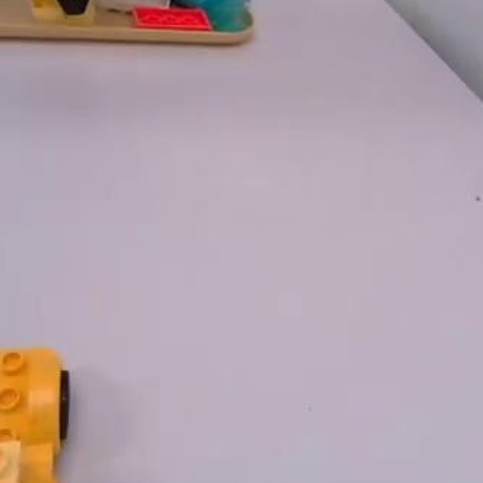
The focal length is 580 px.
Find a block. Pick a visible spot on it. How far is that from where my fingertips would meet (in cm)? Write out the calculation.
Where the fingertips would meet: at (260, 370), depth ≈ 9.5 cm
Block: at (148, 18), depth ≈ 49.8 cm
Ahead = object depth - fingertip depth = 49.8 - 9.5 = 40.3 cm
Right of the fingertips ≈ -9.4 cm
Down from the fingertips ≈ -15.8 cm
Distance = √(ahead² + right² + down²) = √(40.3² + (-9.4)² + (-15.8)²) = 44.3 cm
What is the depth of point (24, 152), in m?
0.360
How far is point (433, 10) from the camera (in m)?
0.631
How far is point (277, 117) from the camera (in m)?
0.447
